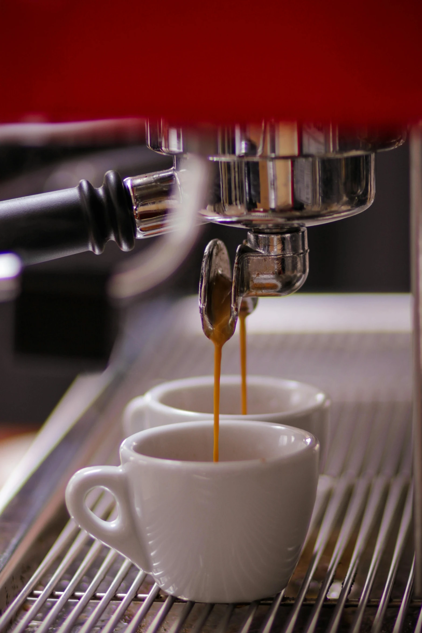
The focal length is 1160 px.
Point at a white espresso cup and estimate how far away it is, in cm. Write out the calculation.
Location: (208, 506)
Endpoints: (67, 507), (312, 506)
Size in pixels = √((312 − 67)² + (507 − 506)²) = 245 px
Real size ≈ 7.9 cm
Depth = focal length × real size / size in pixels = 1160 × 7.9 / 245 = 37.4 cm
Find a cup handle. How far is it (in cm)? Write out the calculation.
Location: (98, 527)
Endpoints: (81, 471), (144, 571)
Size in pixels = √((144 − 81)² + (571 − 471)²) = 118 px
Real size ≈ 3.9 cm
Depth = focal length × real size / size in pixels = 1160 × 3.9 / 118 = 38.3 cm
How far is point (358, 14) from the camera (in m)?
0.248
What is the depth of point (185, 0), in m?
0.248
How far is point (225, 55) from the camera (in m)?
0.247
